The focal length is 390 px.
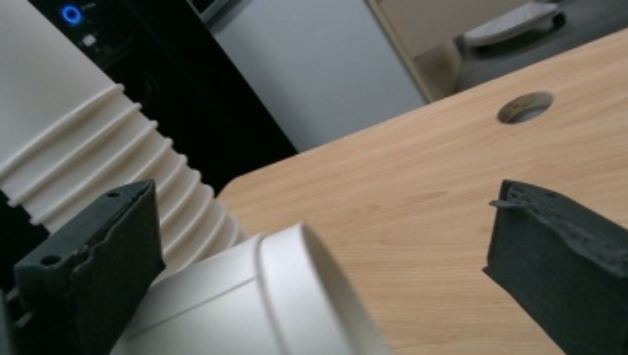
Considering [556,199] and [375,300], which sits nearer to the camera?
[556,199]

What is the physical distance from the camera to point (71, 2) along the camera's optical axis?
142.6 cm

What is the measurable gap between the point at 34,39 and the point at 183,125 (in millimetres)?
1614

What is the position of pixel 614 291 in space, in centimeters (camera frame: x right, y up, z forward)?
(4.8, -1.8, 6.5)

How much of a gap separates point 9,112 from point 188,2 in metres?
1.785

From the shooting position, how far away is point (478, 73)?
182.1cm

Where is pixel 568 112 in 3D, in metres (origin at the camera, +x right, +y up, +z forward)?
(0.218, 0.056, 0.343)

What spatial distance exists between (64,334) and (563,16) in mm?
2145

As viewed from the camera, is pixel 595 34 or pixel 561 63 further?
pixel 595 34

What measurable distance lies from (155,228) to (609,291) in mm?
89

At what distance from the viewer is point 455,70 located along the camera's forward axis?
192.7 cm

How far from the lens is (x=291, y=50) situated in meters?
1.712

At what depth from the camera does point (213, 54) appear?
5.810 ft

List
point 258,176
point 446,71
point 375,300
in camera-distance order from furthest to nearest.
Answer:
point 446,71 > point 258,176 > point 375,300

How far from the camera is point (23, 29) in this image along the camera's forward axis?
18.0 centimetres

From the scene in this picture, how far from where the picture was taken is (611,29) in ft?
4.788

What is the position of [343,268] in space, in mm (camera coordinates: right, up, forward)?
(26, -84, 360)

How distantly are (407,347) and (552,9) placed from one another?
1924 millimetres

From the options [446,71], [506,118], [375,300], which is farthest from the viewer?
[446,71]

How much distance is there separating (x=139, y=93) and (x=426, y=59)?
4.096 feet

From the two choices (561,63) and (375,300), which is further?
(561,63)

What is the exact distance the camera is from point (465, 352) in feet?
0.767

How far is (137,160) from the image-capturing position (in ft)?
0.664
